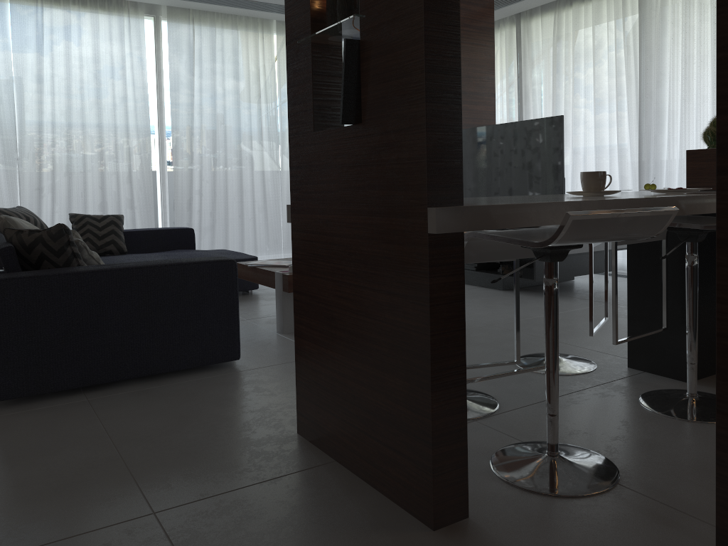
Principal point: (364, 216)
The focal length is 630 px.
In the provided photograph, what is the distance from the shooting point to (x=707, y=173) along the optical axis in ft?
10.3

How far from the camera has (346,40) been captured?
5.38ft

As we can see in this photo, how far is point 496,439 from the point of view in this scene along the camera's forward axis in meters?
2.00

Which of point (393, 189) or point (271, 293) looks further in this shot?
point (271, 293)

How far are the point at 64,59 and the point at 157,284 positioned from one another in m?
3.69

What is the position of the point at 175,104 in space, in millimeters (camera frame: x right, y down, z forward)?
(-1792, -1064, 5962)

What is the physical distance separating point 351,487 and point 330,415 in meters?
0.24

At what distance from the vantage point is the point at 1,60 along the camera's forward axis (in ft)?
17.2

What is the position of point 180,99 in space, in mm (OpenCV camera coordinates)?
(-1757, -1126, 6003)

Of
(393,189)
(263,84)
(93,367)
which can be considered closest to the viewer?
(393,189)

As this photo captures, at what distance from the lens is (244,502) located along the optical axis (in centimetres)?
163

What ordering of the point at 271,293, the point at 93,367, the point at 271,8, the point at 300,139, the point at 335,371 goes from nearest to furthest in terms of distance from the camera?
the point at 335,371, the point at 300,139, the point at 93,367, the point at 271,293, the point at 271,8

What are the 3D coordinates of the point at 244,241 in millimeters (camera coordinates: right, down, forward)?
(-1210, 246, 6342)

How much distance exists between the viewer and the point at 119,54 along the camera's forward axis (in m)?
5.73

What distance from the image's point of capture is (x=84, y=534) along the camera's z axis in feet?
4.90

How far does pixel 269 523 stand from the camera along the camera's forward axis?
152cm

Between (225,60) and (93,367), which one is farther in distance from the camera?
(225,60)

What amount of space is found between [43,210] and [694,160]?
4995mm

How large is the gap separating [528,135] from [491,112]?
1208 millimetres

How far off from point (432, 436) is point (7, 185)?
503 cm

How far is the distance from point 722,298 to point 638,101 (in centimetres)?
502

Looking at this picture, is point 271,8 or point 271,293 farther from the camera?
point 271,8

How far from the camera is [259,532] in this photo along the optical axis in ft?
4.88
